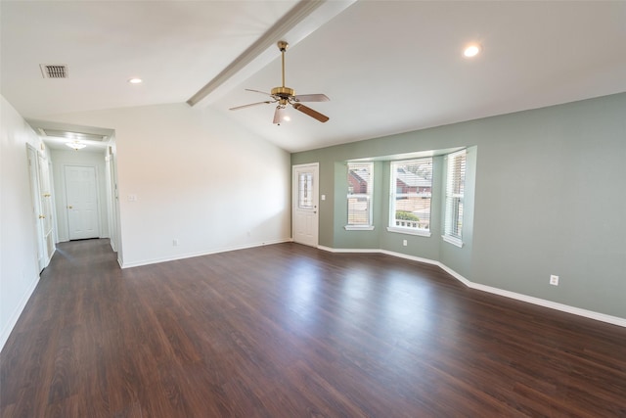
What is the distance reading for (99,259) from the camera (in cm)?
528

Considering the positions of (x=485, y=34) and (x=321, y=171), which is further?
(x=321, y=171)

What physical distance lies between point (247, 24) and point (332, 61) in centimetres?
99

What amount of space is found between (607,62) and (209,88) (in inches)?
184

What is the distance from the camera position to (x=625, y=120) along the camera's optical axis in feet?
8.91

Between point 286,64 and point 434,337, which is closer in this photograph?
point 434,337

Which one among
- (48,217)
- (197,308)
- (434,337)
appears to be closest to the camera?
(434,337)

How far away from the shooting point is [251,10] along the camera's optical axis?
2254 mm

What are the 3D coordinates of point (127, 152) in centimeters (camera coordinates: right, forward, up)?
(-322, 459, 99)

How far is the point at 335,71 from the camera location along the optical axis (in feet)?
10.5

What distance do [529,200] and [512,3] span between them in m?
2.31

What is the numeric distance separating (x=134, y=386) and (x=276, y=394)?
1050 millimetres

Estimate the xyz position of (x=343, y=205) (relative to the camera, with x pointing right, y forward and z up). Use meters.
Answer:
(0.70, 5.99, 0.09)

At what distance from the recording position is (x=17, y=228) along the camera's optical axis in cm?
312

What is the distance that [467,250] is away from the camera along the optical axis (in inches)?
156

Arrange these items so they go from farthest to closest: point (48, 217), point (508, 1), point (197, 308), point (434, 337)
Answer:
point (48, 217) > point (197, 308) > point (434, 337) > point (508, 1)

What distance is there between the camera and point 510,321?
9.42 ft

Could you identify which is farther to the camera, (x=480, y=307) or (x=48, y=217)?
(x=48, y=217)

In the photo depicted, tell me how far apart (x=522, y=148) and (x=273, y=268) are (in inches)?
160

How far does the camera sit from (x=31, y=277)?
3.66 metres

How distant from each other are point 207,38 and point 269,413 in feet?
10.5

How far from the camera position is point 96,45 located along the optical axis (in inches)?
88.4

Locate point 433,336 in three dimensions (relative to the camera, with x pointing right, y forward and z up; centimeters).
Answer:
(118, 258, -124)
